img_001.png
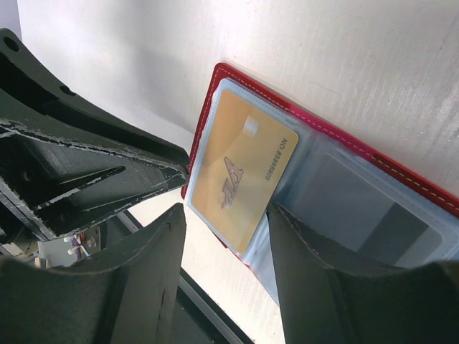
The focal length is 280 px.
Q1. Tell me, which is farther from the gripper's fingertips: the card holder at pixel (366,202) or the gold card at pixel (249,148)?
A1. The card holder.

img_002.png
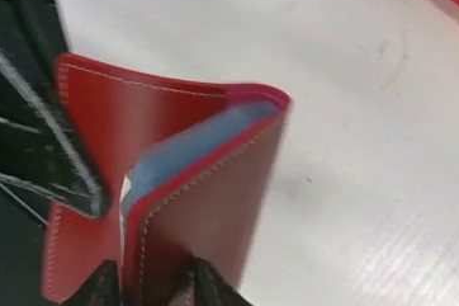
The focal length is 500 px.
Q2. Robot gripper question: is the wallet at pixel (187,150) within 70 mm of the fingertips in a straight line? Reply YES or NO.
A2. YES.

